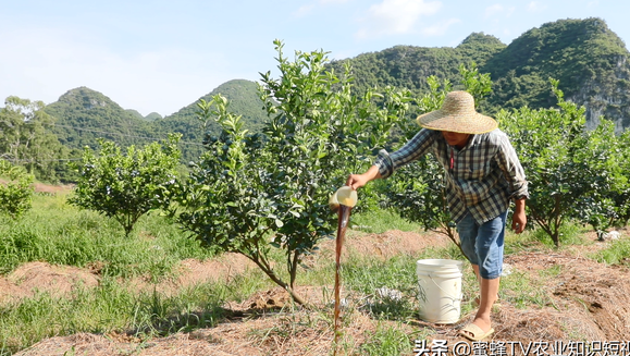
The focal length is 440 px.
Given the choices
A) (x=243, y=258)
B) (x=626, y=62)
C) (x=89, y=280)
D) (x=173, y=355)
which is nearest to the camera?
(x=173, y=355)

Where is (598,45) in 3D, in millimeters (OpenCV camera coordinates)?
(40613, -18989, 62905)

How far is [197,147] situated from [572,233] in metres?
50.5

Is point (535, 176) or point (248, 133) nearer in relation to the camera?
point (248, 133)

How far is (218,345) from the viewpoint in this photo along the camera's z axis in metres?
2.88

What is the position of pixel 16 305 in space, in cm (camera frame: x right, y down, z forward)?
(-313, 134, 470)

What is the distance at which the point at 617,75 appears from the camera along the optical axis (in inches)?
2438

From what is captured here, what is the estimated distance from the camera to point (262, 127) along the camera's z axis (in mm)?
3529

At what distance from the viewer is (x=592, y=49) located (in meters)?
62.4

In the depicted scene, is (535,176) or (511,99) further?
(511,99)

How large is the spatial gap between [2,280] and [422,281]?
20.0 ft

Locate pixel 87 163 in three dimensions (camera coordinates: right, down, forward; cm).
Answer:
(-444, -28, 870)

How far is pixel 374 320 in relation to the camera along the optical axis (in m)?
3.18

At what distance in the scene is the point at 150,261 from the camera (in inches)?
274

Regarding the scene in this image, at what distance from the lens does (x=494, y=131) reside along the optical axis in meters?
2.96

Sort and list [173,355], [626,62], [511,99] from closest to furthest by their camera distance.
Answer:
[173,355] → [511,99] → [626,62]

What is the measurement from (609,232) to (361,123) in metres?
9.35

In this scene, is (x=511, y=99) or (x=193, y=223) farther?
(x=511, y=99)

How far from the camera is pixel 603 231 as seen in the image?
8.29 m

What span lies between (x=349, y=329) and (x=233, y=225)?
1.09 m

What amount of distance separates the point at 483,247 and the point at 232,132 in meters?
1.94

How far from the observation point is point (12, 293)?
19.2 ft

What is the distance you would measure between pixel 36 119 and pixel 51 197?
3347cm
